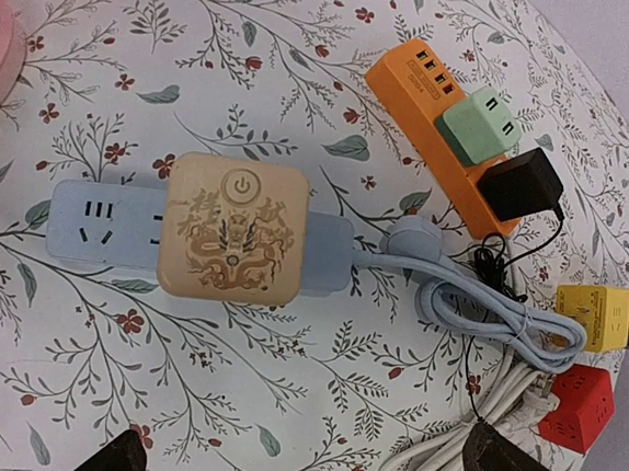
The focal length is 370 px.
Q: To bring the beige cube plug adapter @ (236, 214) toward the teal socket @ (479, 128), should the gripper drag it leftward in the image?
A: no
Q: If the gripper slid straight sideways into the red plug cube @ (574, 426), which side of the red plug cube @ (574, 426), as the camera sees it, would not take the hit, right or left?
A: right
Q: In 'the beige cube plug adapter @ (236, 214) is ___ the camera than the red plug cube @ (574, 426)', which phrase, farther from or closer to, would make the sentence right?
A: closer to
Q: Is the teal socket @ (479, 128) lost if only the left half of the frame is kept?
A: yes
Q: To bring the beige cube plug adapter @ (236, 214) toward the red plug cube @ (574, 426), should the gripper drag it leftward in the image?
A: no
